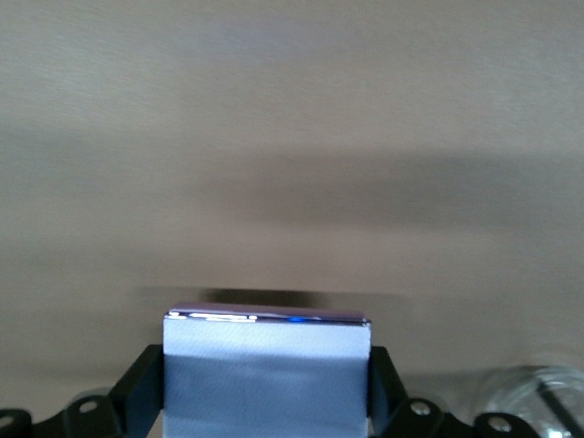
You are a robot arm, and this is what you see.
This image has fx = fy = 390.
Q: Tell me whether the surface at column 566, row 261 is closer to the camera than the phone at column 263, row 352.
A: no
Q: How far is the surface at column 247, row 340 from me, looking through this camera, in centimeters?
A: 13.3 cm, roughly.
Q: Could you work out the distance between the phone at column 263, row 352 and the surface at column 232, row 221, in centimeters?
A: About 5.5 cm.
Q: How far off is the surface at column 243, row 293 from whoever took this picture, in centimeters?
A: It's 17.0 cm away.
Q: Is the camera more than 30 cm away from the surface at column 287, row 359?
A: no
